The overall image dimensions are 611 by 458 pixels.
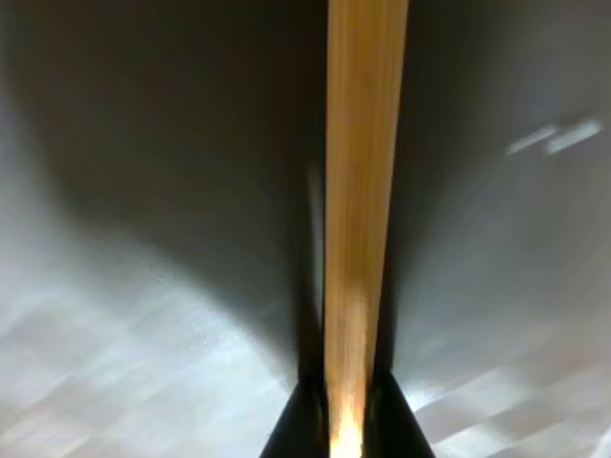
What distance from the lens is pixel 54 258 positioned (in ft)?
0.249

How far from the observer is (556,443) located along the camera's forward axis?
11.1cm

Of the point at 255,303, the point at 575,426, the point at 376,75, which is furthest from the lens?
the point at 575,426

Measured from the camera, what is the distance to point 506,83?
62 mm

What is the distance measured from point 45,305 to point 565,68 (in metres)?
0.075

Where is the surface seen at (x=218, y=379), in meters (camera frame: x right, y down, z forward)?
(-0.014, 0.025, 0.093)

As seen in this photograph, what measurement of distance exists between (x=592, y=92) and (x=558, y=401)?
0.063 m

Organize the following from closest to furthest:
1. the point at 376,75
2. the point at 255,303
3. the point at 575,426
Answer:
the point at 376,75 < the point at 255,303 < the point at 575,426

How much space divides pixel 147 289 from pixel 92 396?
0.090 ft

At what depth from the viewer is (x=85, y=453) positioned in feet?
0.346

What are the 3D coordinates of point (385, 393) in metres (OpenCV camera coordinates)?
(0.012, 0.025, 0.085)

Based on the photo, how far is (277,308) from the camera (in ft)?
0.271

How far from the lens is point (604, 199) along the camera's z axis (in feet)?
0.237

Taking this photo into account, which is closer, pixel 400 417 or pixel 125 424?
pixel 400 417

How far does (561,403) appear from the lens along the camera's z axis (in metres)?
0.102

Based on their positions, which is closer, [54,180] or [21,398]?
[54,180]

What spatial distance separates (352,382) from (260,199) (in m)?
0.039

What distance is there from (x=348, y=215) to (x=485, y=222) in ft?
0.061

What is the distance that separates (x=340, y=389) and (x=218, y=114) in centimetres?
5.2

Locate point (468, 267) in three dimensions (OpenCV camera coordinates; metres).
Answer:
(0.023, 0.005, 0.079)

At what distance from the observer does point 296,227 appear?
0.073m

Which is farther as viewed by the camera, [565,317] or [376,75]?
[565,317]

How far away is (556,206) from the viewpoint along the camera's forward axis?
7.3 cm
